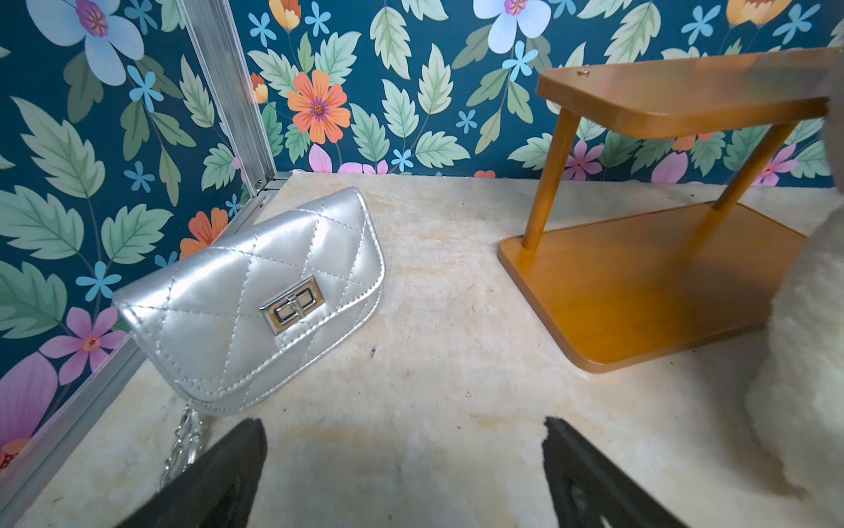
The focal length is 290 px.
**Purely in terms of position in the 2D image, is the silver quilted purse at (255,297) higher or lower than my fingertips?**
Higher

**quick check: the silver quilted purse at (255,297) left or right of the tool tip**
Left

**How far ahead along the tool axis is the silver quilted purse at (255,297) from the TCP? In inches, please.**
~3.0in

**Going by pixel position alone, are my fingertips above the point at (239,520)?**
Yes

